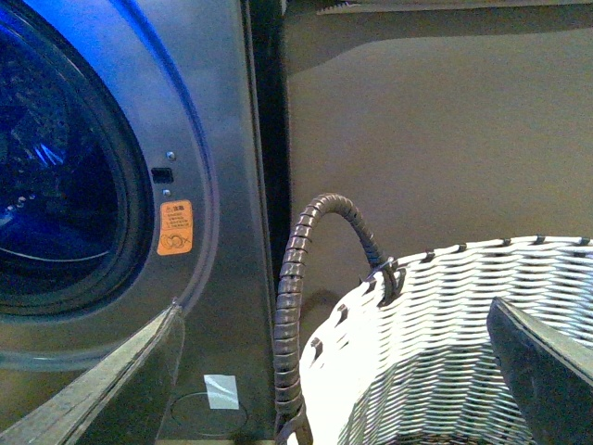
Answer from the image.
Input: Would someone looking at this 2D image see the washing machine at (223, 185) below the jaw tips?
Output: no
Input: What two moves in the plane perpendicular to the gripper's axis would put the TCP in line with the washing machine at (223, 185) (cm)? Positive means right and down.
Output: [-7.6, 6.7]
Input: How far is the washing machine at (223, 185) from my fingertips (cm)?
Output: 25.7
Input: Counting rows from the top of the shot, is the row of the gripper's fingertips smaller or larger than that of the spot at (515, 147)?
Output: larger
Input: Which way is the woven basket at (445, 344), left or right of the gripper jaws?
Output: right
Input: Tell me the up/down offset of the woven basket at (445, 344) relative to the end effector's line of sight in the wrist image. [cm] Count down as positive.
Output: 20.7
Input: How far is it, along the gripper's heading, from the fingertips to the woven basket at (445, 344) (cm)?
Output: 17.6
